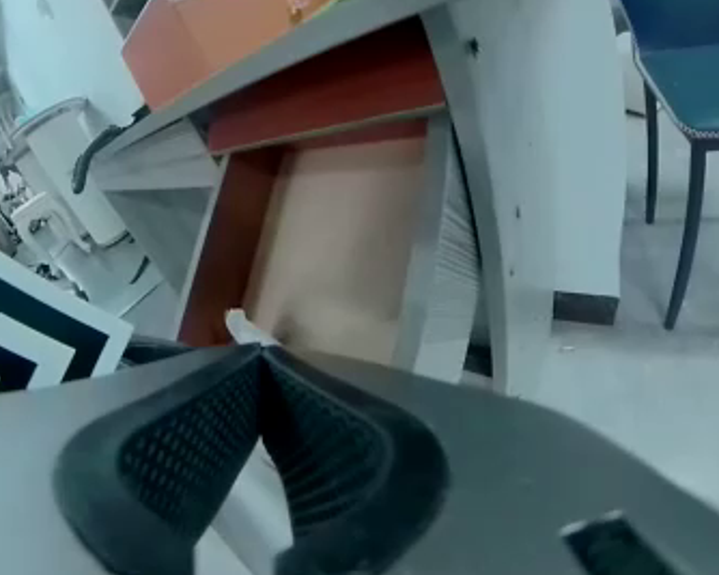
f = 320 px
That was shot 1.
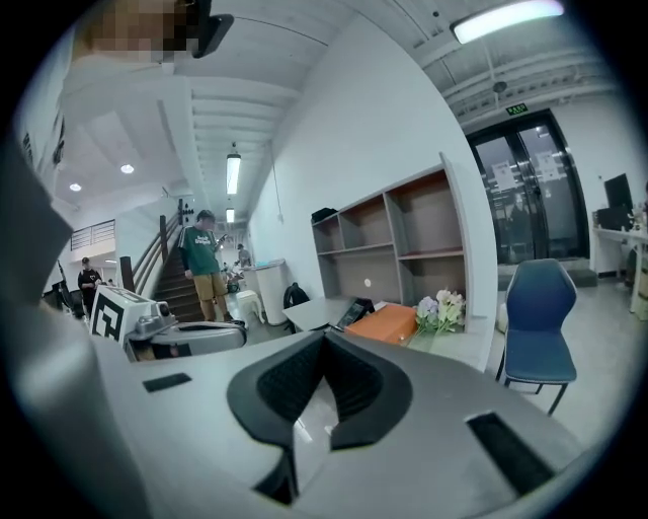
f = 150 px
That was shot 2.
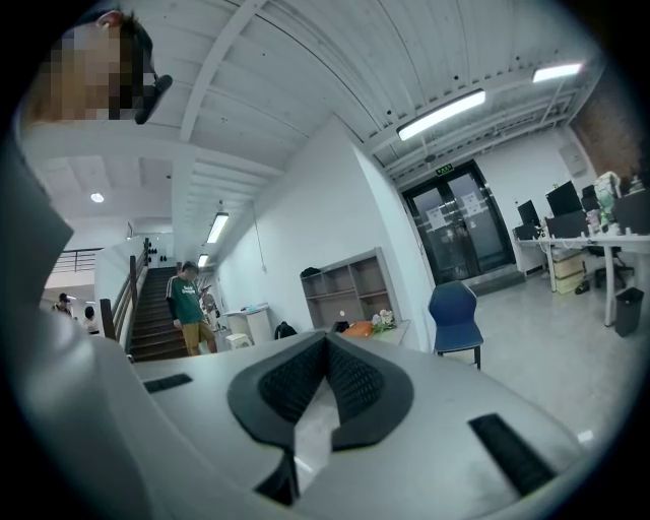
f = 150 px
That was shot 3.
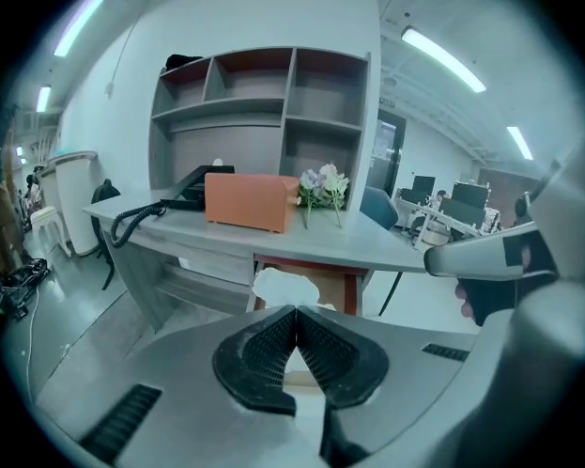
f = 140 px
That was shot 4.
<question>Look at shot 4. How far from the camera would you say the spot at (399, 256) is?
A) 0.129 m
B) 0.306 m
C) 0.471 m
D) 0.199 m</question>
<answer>D</answer>
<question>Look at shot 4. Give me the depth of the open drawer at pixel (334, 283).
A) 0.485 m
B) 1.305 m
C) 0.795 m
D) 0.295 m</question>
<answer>D</answer>
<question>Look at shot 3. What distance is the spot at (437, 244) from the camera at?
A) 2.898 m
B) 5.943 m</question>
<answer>A</answer>
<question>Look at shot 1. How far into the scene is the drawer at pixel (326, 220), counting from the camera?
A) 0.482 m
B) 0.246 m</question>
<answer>B</answer>
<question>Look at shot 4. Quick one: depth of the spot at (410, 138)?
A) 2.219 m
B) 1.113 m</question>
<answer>A</answer>
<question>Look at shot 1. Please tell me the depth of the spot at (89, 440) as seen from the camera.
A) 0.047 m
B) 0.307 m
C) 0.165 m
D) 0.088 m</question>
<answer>A</answer>
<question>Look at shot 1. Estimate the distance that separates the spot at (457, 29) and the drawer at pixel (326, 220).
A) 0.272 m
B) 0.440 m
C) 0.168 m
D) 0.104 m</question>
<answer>C</answer>
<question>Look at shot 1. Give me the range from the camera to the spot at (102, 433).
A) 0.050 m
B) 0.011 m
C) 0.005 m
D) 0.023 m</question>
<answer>A</answer>
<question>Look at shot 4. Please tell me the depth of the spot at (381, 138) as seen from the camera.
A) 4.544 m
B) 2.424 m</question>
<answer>B</answer>
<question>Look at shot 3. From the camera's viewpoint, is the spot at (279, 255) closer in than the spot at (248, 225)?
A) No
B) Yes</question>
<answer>B</answer>
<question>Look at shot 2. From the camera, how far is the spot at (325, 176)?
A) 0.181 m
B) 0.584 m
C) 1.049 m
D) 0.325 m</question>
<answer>C</answer>
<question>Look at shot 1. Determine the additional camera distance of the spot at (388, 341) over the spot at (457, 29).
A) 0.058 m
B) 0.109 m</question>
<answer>B</answer>
